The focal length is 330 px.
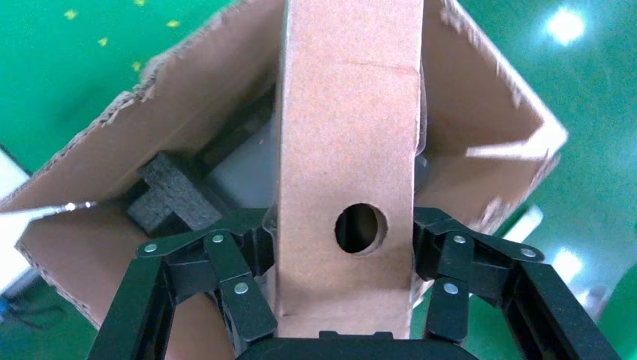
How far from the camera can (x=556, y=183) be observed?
553 millimetres

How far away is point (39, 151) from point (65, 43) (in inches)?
6.17

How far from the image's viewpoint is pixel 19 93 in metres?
0.452

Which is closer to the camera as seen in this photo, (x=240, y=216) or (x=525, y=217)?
(x=240, y=216)

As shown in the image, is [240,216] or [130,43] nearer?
[240,216]

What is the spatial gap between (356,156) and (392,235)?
33 mm

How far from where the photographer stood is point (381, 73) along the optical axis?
12.0 centimetres

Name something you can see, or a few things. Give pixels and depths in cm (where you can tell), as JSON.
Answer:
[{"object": "box", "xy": [345, 135], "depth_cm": 11.8}, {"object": "carton", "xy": [481, 127]}]

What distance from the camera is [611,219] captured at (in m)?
0.570

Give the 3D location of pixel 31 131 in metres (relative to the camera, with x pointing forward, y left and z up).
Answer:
(0.458, 0.409, 0.074)

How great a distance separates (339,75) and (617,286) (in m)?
0.744

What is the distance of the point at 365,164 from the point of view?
0.120 metres

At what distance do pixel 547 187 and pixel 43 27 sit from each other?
31.69 inches

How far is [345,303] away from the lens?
120 millimetres

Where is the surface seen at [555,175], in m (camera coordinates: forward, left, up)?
(0.552, -0.399, 0.013)

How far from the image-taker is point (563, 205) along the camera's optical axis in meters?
0.558

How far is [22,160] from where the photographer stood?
460mm
